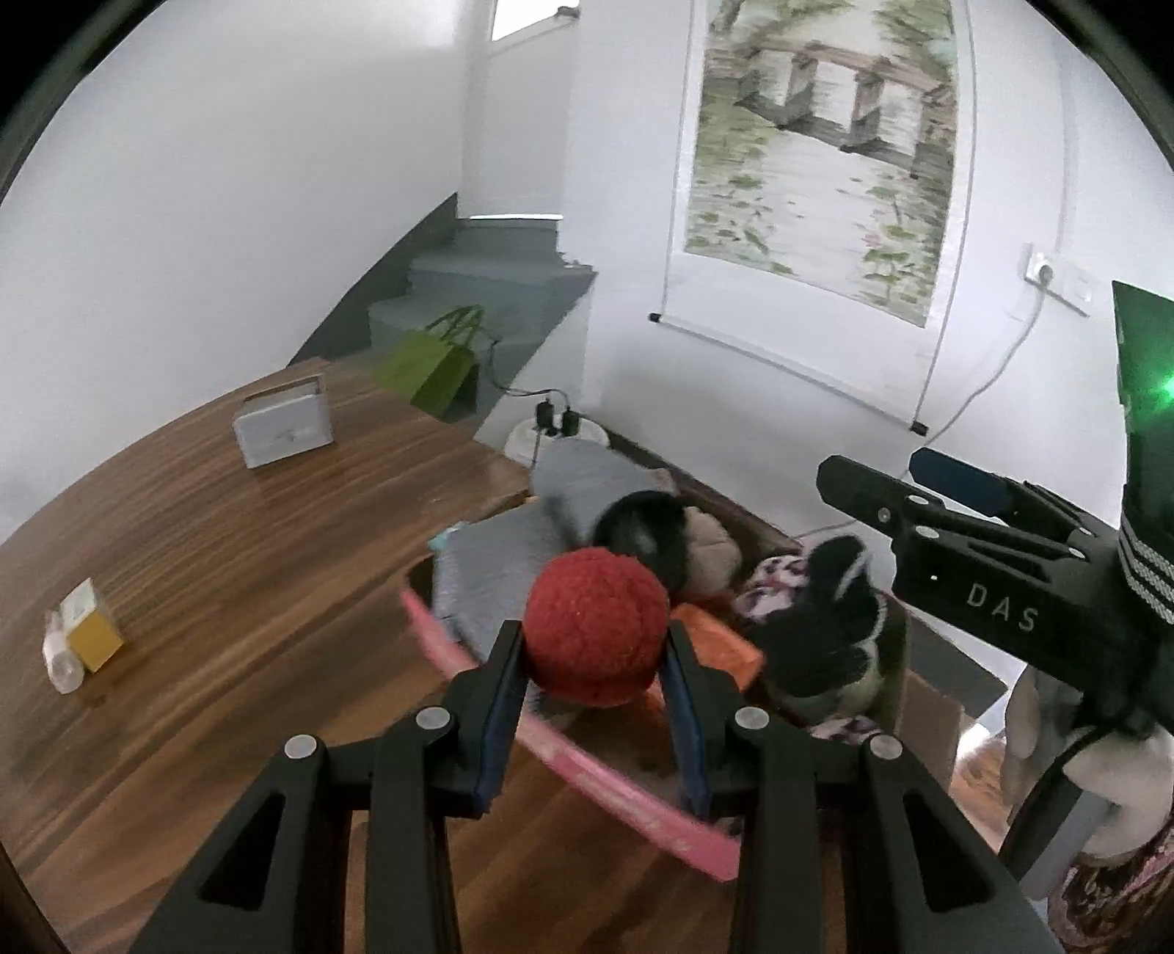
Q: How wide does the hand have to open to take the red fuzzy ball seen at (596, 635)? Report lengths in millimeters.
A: approximately 34 mm
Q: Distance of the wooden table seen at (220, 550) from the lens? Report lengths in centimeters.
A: approximately 29.1 cm
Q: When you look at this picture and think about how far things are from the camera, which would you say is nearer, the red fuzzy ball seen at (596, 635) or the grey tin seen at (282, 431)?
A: the red fuzzy ball
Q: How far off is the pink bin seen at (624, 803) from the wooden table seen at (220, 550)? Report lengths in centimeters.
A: approximately 37.0 cm
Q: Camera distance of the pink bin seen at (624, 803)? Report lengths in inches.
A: approximately 6.3 in
